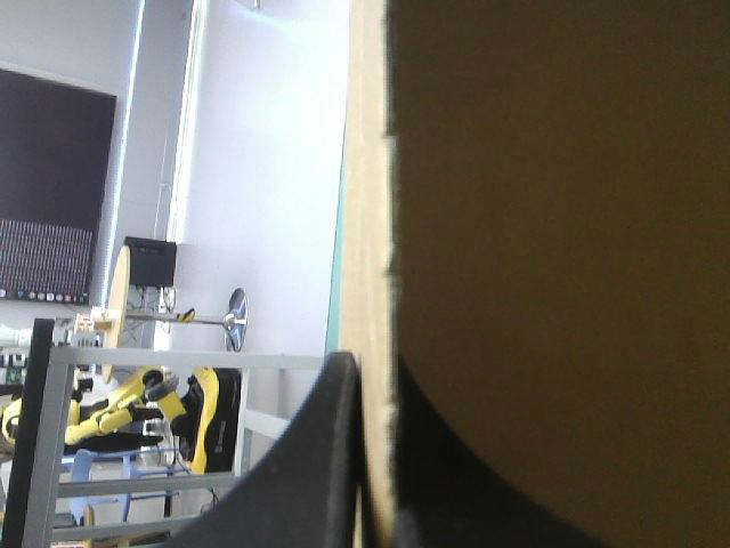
The straight-line distance between the surface at (451, 481) and the surface at (330, 66) is 2.61m.
Out of the surface at (142, 34) and the surface at (337, 365), the one further from the camera is the surface at (142, 34).
The depth of the surface at (330, 66) is 2.54m.
From where the picture was taken, the surface at (242, 288) is about 3.08m away.
Between the surface at (313, 187) and the surface at (451, 481), the lens is nearest to the surface at (451, 481).
From the viewpoint of this photo, the surface at (294, 66) is 2.88m away.
The direct distance between the surface at (337, 365) and the surface at (142, 34) works out to 4.62m.
